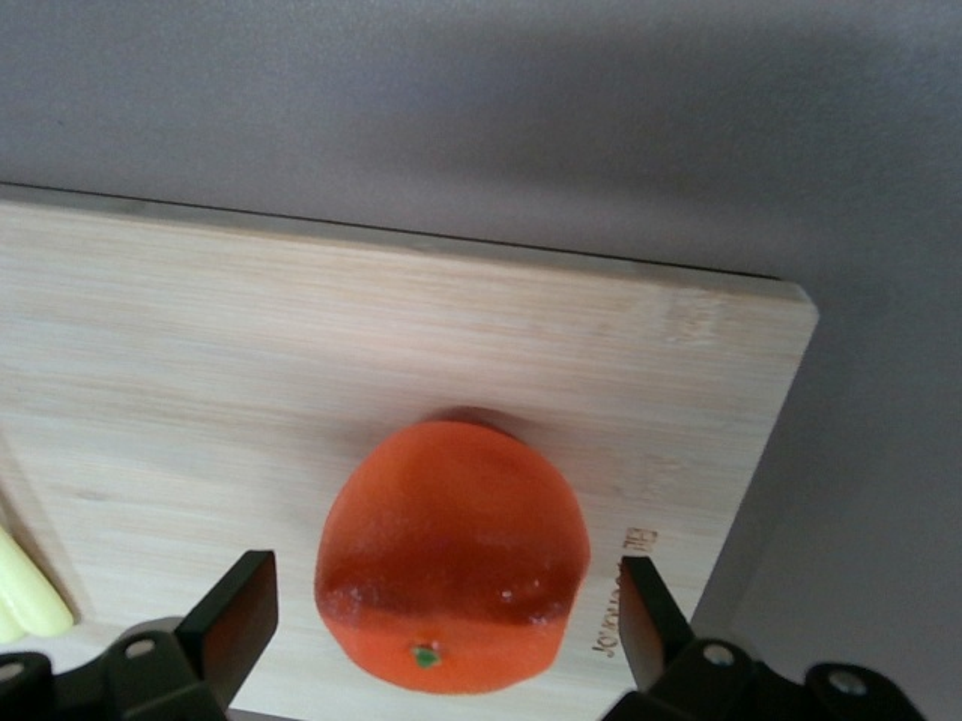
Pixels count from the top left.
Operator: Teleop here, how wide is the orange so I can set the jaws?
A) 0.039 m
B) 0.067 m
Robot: B)
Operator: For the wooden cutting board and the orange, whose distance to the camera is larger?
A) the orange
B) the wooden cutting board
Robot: B)
